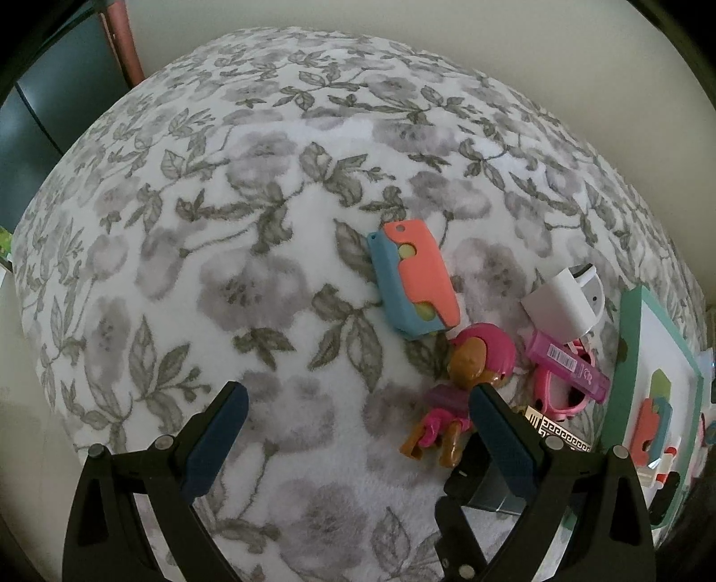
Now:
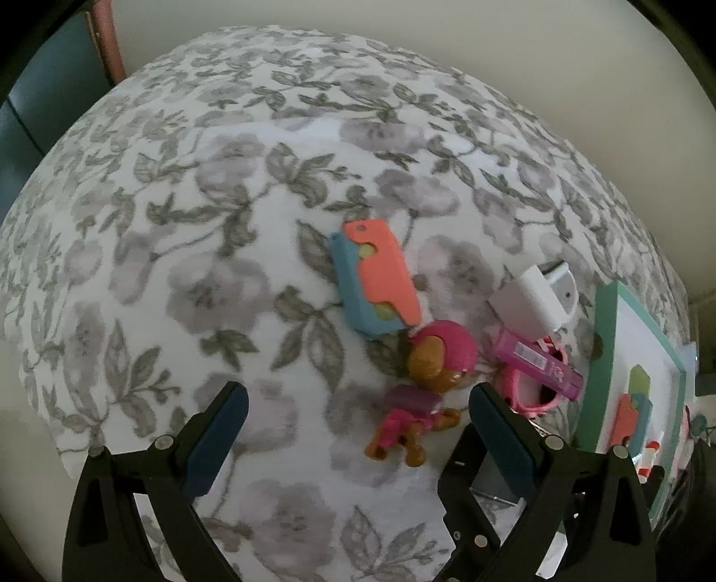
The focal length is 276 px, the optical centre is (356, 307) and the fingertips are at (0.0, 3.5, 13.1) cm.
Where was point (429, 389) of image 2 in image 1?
[467, 390]
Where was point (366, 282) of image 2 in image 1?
[407, 281]
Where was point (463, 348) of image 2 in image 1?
[503, 349]
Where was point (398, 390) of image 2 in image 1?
[436, 390]
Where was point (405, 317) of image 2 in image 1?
[445, 317]
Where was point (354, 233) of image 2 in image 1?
[393, 233]
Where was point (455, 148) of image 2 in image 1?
[485, 151]
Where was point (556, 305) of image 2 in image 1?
[586, 307]
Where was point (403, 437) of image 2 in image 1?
[440, 437]
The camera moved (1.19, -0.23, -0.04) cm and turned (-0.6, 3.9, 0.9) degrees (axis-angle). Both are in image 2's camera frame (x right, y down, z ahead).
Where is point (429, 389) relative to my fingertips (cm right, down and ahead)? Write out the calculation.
In image 1: (467, 390)
Lens distortion: too large to triangulate
Estimated depth ≈ 13.3 cm
Right of the camera ≈ 3.7 cm
Down from the camera ≈ 4.2 cm
From the fingertips = (right, down, depth) - fingertips = (3.7, 4.2, 13.3) - (0.0, 3.5, 13.1) = (3.7, 0.7, 0.2) cm
Between the fingers? maybe
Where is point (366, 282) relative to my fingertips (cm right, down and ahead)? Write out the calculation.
In image 1: (407, 281)
Lens distortion: small
Corrected for the turn = (407, 281) rotated by (0.6, -3.9, -0.9) degrees = (387, 278)
Disparity in x = 387 - 366 = 21 px
Pixels from centre = 387 - 356 = 31 px
Depth = (focal length * move right - pixels from centre * move ahead) / disparity = (276 * 1.19 - 31 * (-0.04)) / 21 = (328.44 - (-1.24)) / 21 = 329.68 / 21 = 15.7 cm
Right of the camera = (x - centre x) * depth / focal length = (366 - 356) * 15.7 / 276 = 0.6 cm
Down from the camera = (y - centre y) * depth / focal length = (282 - 307) * 15.7 / 276 = -1.4 cm
From the fingertips = (right, down, depth) - fingertips = (0.6, -1.4, 15.7) - (0.0, 3.5, 13.1) = (0.6, -4.9, 2.6) cm
Between the fingers? no
